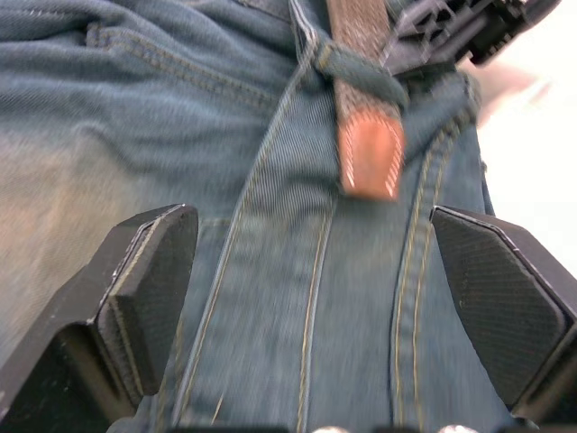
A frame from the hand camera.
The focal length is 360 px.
Operator: Verify: the point at 293,243 has smaller depth from the camera than the point at 513,153. True or false?
Robot: True
Operator: Next: depth of the point at 433,129 minus depth of the point at 544,408.
Robot: 125 millimetres
Operator: Which of the point at 326,27 or the point at 300,272 is the shorter distance from the camera?
Robot: The point at 300,272
Operator: Say the depth of the point at 217,169.
Robot: 178 millimetres
